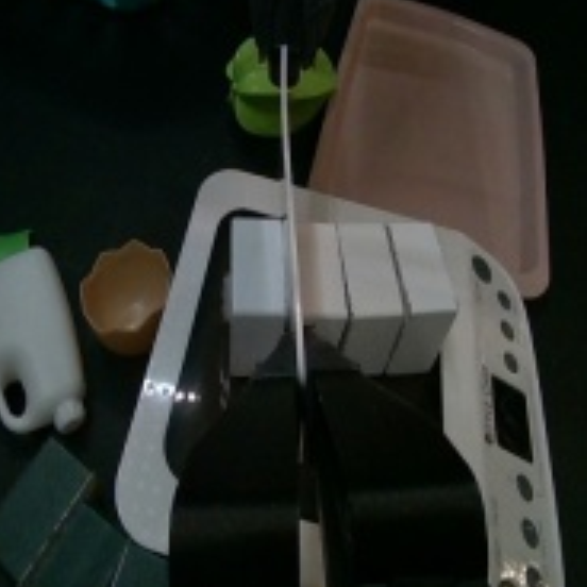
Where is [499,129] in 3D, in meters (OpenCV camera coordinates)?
(0.163, -0.098, 0.402)

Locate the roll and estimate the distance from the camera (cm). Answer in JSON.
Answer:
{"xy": [342, 301], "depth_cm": 20.1}

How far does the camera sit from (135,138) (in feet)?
1.091

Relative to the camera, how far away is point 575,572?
23.9 centimetres

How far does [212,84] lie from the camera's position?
374 millimetres

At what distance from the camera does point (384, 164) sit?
0.358 metres

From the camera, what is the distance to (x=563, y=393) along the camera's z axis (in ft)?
0.944

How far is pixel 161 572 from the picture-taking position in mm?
171

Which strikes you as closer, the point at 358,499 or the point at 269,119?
the point at 358,499

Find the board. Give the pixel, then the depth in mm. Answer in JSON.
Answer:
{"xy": [499, 416], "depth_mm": 242}

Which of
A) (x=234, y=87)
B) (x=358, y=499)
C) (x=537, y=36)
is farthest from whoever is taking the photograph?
(x=537, y=36)

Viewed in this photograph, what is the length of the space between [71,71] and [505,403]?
0.332 meters

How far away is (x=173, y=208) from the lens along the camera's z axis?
30.8cm

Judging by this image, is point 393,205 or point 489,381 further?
point 393,205

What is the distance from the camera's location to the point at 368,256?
0.698 ft

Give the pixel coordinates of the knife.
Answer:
(288, 164)

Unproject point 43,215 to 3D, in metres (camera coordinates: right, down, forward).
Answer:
(-0.151, -0.035, 0.289)

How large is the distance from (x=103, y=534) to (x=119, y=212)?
0.166 m

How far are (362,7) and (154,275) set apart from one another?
0.974 ft

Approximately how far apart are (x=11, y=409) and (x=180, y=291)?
0.090 metres
